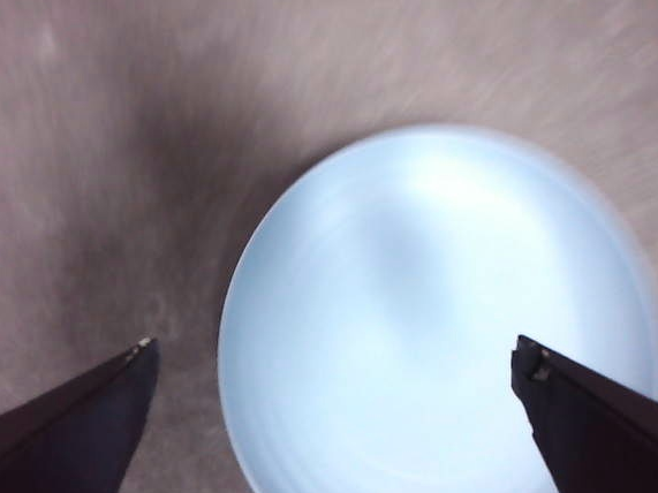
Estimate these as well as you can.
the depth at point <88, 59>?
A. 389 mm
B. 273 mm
B. 273 mm
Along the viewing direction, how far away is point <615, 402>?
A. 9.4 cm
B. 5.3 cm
A. 9.4 cm
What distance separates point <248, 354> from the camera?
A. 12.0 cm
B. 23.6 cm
B. 23.6 cm
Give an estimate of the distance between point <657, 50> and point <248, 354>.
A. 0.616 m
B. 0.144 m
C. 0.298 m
C. 0.298 m
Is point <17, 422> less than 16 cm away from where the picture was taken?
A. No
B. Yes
B. Yes
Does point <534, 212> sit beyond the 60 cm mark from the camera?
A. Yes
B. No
B. No
